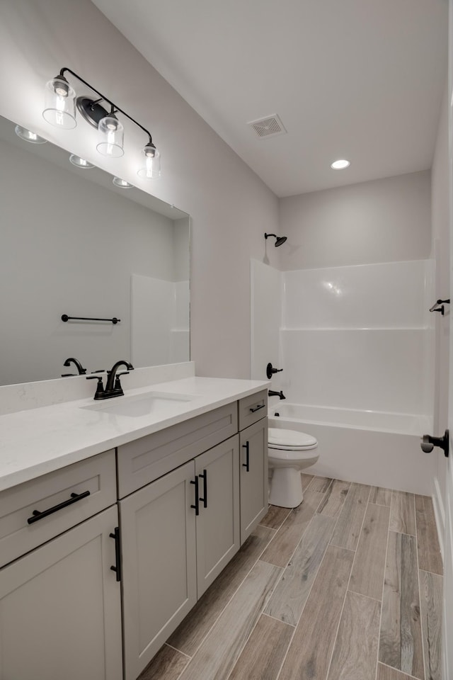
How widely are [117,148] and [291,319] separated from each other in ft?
8.80

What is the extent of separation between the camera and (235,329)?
2854 mm

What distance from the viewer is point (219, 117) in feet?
7.92

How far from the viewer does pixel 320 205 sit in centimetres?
369

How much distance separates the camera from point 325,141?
274cm

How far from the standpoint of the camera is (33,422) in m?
1.14

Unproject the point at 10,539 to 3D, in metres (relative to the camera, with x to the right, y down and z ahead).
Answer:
(-0.46, 0.42, 0.74)

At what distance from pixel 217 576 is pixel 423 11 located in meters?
2.88

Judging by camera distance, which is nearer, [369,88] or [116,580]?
[116,580]

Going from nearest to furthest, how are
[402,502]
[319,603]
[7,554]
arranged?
[7,554]
[319,603]
[402,502]

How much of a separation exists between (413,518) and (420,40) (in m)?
2.76

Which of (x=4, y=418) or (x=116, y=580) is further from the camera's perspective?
(x=4, y=418)

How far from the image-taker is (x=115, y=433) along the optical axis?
1.01 metres

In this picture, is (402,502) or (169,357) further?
(402,502)

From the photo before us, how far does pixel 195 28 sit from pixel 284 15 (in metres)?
0.43

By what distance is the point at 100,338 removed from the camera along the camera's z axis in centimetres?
164

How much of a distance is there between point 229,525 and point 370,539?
0.96m

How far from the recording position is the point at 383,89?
2174 mm

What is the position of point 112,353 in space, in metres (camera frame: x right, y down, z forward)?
(-0.56, 0.06, 1.70)

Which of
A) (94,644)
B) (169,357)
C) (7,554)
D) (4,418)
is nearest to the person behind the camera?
(7,554)

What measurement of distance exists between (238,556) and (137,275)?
1614mm

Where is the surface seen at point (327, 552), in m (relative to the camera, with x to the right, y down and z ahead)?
(0.56, 1.17, 1.91)

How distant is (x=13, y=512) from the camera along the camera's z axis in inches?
29.4
